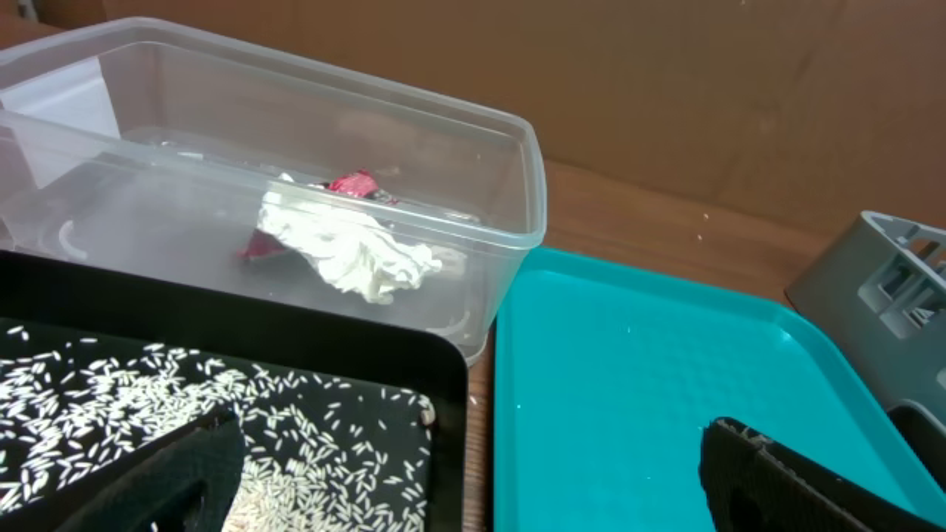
Estimate the straight-line distance from the gripper tips to the white tissue @ (370,265). Give it in m. Format: JSON

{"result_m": 0.188}

does the black tray @ (64,294) fall within 0.63 m of gripper tips
Format: JSON

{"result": true}

